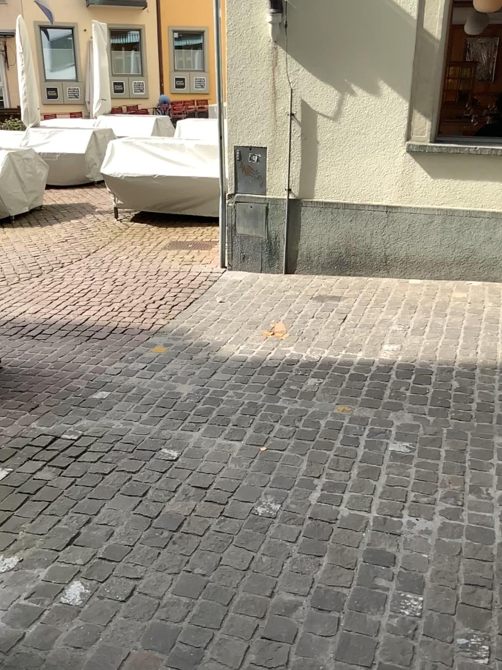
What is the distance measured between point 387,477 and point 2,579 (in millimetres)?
1578

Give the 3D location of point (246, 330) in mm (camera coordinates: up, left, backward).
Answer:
(36, 33, -4568)

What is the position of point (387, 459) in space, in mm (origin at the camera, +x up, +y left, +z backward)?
(-572, -629, -2924)

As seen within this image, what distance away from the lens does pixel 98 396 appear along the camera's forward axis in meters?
3.69

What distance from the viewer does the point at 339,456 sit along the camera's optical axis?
2967 millimetres

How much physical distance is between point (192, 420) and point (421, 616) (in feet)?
5.45

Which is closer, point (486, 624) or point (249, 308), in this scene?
point (486, 624)

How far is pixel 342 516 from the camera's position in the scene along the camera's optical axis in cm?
252

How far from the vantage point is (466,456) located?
9.57 ft

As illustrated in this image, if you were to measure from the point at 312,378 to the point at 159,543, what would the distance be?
1.68 meters

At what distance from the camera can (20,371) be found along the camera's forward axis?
4.12 metres

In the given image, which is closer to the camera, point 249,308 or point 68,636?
point 68,636

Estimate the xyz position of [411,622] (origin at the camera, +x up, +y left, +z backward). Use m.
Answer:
(-0.90, -0.50, -1.98)

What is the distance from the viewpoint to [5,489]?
278 cm

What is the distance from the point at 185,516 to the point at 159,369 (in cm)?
160

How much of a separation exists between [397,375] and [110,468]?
1786 mm

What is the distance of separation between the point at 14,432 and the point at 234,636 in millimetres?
1865

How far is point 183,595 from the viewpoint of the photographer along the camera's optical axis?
2100mm

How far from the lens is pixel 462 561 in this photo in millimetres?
2238

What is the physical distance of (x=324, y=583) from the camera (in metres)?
2.16
